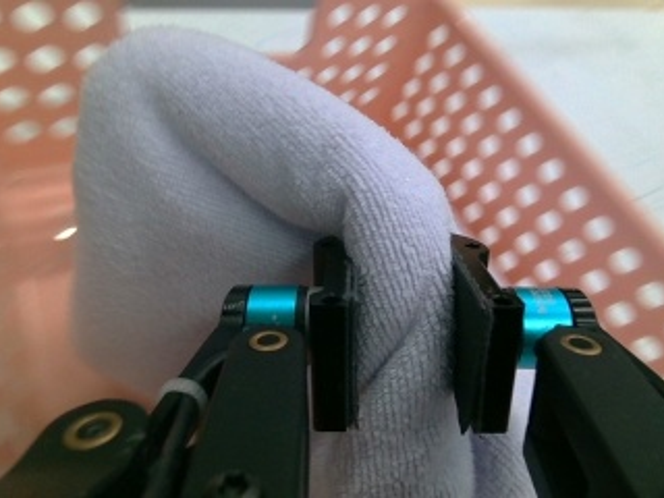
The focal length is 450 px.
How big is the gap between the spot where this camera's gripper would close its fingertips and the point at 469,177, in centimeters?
12.5

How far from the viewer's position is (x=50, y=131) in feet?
0.615

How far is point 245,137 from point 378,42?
15.7cm

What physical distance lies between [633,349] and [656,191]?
217 millimetres

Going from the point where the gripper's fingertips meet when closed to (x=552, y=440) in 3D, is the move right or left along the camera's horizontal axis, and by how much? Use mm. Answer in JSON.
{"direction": "right", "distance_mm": 19}

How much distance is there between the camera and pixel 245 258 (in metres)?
0.104

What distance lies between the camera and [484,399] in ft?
0.255

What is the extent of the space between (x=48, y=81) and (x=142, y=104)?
109 mm

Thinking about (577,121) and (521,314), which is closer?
(521,314)

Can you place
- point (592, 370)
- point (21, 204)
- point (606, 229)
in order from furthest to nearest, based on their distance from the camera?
point (21, 204)
point (606, 229)
point (592, 370)

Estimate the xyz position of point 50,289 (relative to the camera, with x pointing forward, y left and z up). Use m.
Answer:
(0.172, 0.105, -0.015)

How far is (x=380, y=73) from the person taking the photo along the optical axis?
0.766 ft

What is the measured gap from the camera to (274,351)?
0.067 m

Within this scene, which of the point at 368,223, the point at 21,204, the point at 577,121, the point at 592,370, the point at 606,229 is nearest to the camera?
the point at 592,370

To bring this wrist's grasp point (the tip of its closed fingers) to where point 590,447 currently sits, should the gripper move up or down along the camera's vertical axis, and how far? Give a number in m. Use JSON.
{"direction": "down", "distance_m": 0.018}

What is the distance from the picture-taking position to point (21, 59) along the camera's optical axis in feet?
0.540

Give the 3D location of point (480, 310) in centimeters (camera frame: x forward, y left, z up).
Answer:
(7.6, -2.6, -1.0)

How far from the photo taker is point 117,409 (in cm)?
5.8

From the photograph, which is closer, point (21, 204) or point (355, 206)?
point (355, 206)

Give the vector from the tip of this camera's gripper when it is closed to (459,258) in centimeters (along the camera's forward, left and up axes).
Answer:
(-2.1, -1.1, 0.4)

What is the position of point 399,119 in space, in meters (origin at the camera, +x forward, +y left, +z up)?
(0.250, -0.038, 0.073)

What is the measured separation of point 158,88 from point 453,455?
0.311 feet

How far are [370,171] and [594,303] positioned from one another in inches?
5.34

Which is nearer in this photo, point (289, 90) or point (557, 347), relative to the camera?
point (557, 347)

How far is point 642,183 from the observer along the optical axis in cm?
32.2

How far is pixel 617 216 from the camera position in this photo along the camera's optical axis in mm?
160

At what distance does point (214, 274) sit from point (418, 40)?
17.6 centimetres
